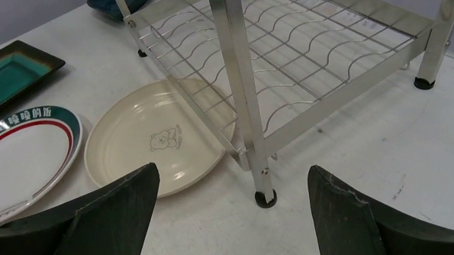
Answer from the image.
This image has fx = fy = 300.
[request] Lateral offset, tool tip to the rimmed plate at <30, 153> (cm)? Just the number. Count right as positive.
[reply] -30.2
[request] By how much should the gripper move forward to bring its tips level with the cream plate at <152, 146> (cm)? Just the number.
[reply] 16.0
[request] Tell me which way, left or right, the TCP should go for the cream plate at <152, 146>.
[reply] left
[request] Estimate how far from the lens the rimmed plate at <30, 153> is. [cm] Just the number.
[reply] 42.4
